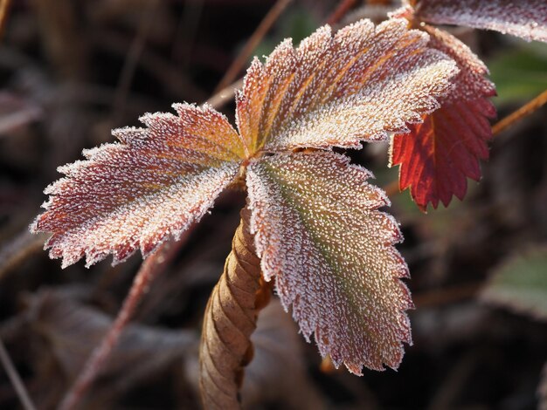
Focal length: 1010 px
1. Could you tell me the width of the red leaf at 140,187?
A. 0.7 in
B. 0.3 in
A
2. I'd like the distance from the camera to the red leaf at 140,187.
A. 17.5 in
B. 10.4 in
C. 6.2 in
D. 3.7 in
C
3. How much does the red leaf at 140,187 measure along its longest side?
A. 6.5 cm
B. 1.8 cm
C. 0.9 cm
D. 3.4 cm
D
